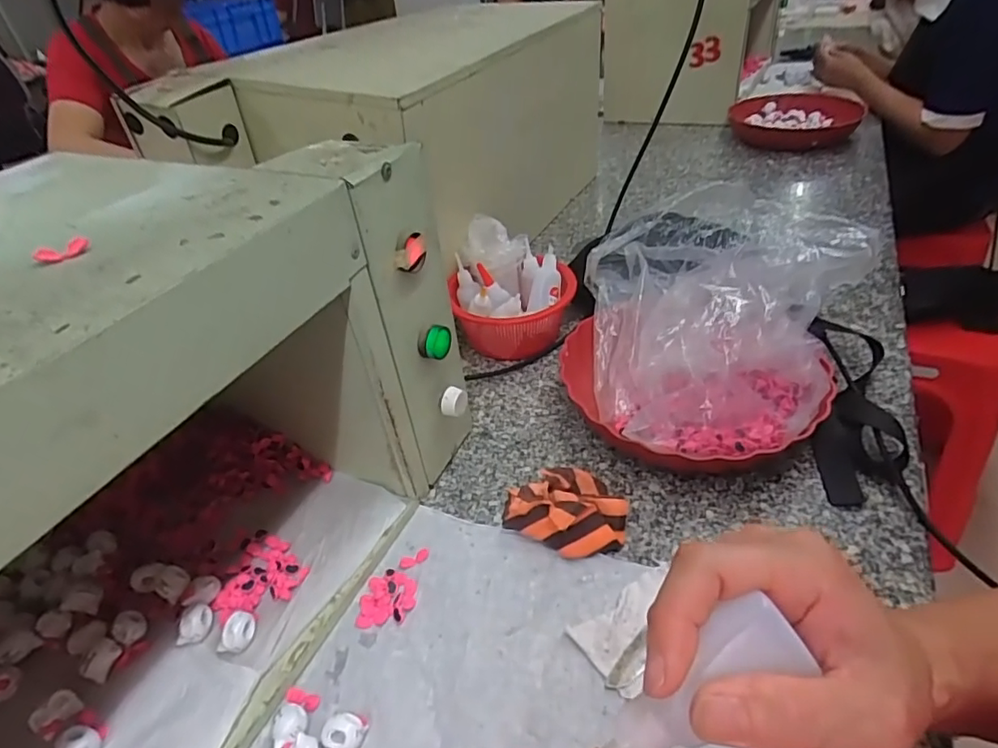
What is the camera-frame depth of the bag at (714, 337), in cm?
58.6
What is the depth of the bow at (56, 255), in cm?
27.7
